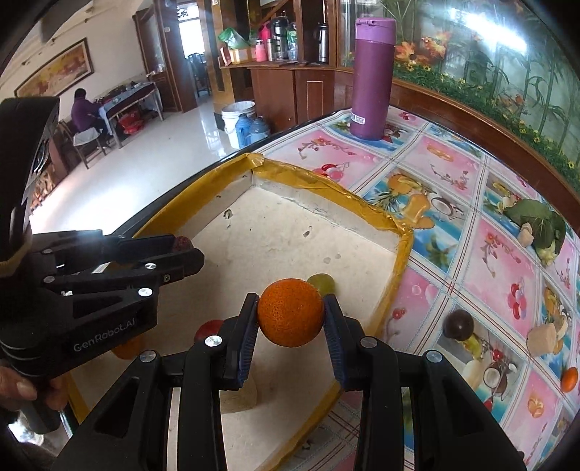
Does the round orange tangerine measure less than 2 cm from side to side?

No

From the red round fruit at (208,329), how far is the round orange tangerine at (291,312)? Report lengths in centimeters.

7.1

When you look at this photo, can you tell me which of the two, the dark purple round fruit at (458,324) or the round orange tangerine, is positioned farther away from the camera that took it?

dark purple round fruit

